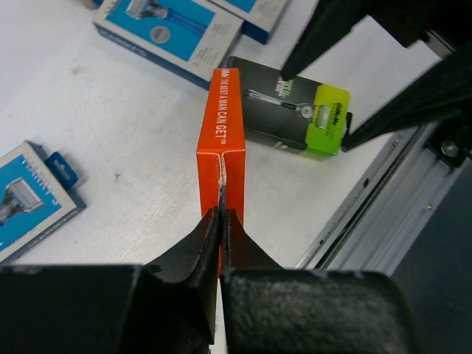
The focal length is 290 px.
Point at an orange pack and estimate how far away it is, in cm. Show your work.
Location: (222, 145)
Edge pixels: (198, 145), (245, 145)
Span in pixels = 245 - 198 = 47 px
Physical span: about 2.4 cm
Distance = focal length * physical span / span in pixels = 290 * 2.4 / 47 = 14.8 cm
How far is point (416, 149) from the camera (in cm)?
47.7
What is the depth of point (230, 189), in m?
0.157
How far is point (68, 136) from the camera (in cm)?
41.7
